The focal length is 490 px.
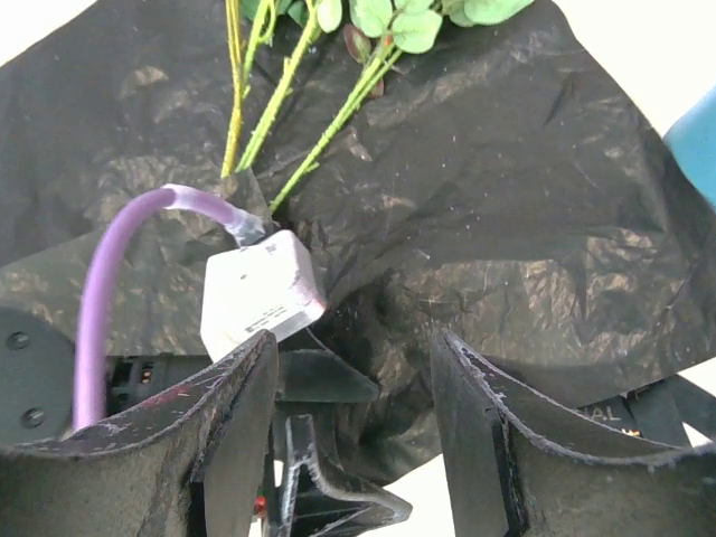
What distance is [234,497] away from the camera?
10.0cm

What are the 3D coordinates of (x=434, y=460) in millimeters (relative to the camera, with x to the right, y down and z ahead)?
(54, 134, 336)

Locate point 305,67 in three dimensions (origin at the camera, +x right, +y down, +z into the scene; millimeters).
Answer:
(-44, -169, 408)

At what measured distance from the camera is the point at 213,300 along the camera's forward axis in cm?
19.5

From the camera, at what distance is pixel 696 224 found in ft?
0.95

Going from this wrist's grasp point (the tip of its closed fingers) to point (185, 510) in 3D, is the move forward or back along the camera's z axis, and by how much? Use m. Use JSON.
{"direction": "back", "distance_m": 0.076}

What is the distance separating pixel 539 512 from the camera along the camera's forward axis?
0.196ft

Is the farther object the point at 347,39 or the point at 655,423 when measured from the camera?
the point at 347,39

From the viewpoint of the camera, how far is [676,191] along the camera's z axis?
0.30m

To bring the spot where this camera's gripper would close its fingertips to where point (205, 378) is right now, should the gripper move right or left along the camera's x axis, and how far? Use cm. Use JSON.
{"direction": "left", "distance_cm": 3.1}

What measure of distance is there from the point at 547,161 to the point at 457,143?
0.222 feet

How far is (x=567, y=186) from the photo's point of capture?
0.34 meters

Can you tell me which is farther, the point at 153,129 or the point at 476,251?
the point at 153,129

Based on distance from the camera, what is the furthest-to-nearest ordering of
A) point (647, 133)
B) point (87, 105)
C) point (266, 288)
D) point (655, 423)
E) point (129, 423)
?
point (87, 105), point (647, 133), point (655, 423), point (266, 288), point (129, 423)

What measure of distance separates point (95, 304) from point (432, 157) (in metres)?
0.27

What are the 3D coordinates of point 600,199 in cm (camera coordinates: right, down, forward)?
(16.9, -4.8, 33.3)

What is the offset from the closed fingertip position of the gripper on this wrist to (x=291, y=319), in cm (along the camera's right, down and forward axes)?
(-2.5, -0.1, 4.7)

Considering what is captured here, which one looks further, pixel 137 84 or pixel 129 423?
pixel 137 84

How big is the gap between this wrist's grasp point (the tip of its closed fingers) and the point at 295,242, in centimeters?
7.6

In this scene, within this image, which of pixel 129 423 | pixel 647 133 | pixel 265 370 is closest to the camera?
pixel 129 423

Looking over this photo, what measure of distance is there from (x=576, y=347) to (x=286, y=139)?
272 mm

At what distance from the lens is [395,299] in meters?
0.36

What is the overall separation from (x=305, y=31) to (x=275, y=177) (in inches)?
4.55

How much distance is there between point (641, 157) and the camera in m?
0.32

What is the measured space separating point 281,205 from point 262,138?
2.19 inches

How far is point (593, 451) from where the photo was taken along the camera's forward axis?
61 millimetres

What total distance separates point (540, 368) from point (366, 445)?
5.26 inches
